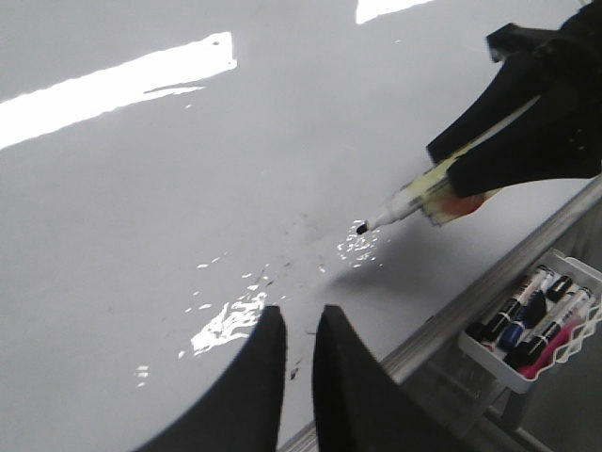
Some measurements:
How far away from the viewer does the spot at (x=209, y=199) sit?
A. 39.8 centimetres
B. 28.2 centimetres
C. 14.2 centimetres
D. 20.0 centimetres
B
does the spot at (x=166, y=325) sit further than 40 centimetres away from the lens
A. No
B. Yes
A
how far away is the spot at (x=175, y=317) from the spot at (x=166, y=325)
0.6 centimetres
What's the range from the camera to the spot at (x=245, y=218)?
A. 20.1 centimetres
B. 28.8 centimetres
B
